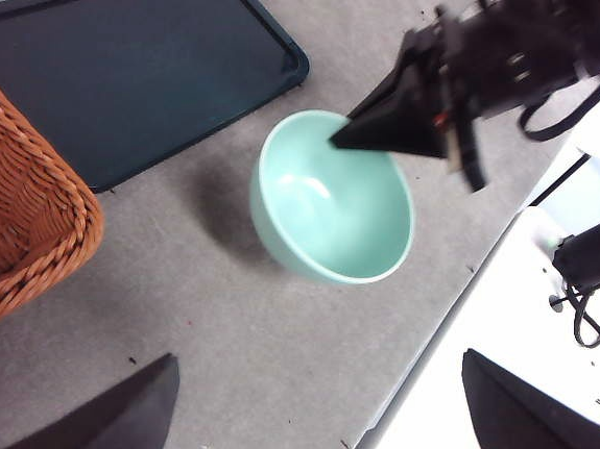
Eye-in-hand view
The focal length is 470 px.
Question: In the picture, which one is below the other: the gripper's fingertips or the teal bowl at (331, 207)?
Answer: The gripper's fingertips appear below the teal bowl at (331, 207) in the picture.

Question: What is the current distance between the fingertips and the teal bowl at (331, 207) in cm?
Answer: From the fingertips, the distance to the teal bowl comes to 26.7 centimeters.

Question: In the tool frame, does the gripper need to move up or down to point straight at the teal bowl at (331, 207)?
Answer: In gripper coordinates, pointing straight at the teal bowl at (331, 207) requires the gripper to move down.

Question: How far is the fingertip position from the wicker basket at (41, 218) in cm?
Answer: The separation between the fingertips and the wicker basket measures 23.1 centimeters.

